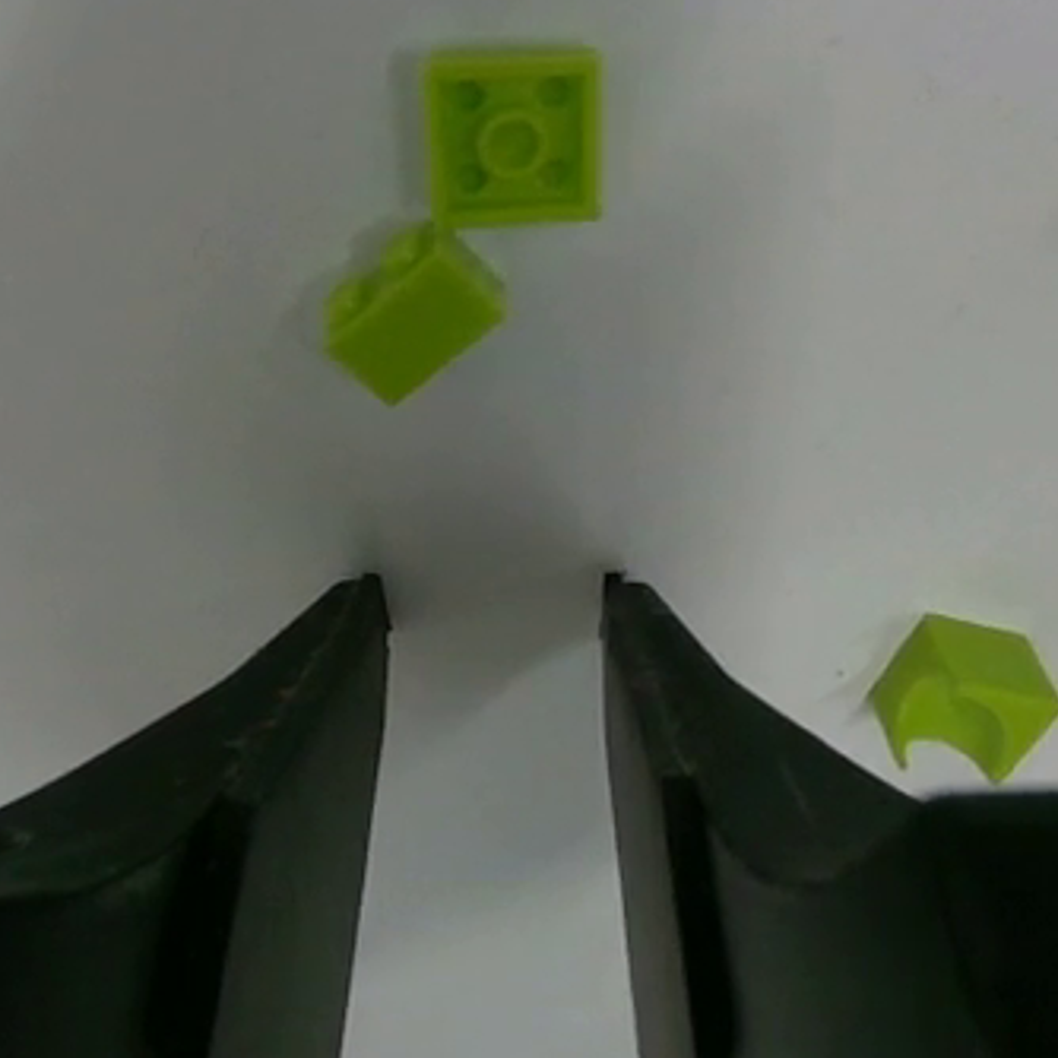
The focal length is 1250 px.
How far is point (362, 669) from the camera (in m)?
0.132
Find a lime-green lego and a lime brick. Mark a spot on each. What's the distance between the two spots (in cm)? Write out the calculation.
Lime-green lego: at (514, 118), depth ≈ 11.2 cm
Lime brick: at (400, 321), depth ≈ 12.1 cm
Difference in the image plane ≈ 2.1 cm
Depth difference = 12.1 − 11.2 = 0.9 cm
Total distance = √(difference in the image plane² + depth difference²) = √(2.1² + 0.9²) = 2.3 cm
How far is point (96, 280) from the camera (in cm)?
12.2
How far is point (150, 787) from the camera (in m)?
0.084
